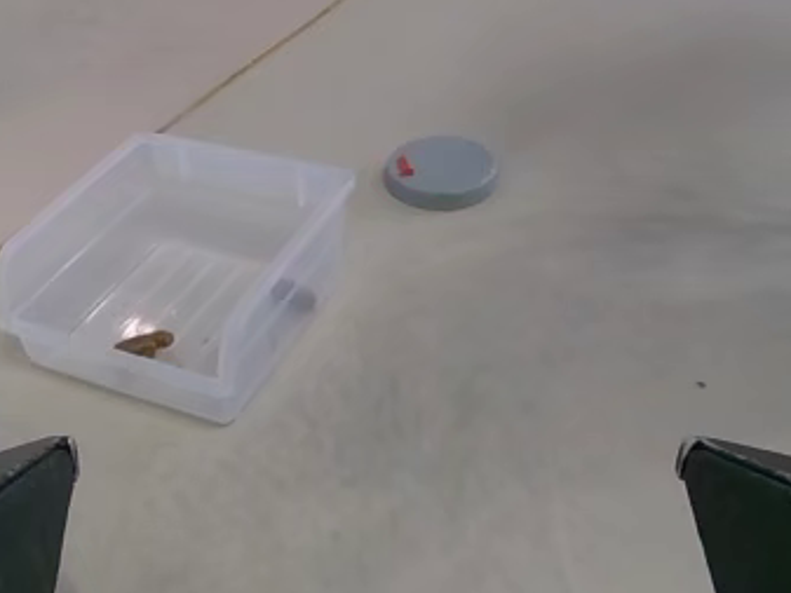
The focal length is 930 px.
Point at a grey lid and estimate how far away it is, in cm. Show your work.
Location: (442, 172)
Edge pixels: (383, 173), (496, 173)
Span in the image = 496 − 383 = 113 px
Actual span ≈ 4.9 cm
Depth = focal length × actual span ÷ span in the image = 930 × 4.9 ÷ 113 = 40.3 cm
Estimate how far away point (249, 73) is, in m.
0.497
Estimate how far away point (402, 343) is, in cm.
33.4
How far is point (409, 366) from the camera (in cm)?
32.5
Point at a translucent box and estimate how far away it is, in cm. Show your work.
Location: (203, 242)
Edge pixels: (35, 220), (320, 308)
Span in the image = √((320 − 35)² + (308 − 220)²) = 298 px
Actual span ≈ 11.4 cm
Depth = focal length × actual span ÷ span in the image = 930 × 11.4 ÷ 298 = 35.6 cm
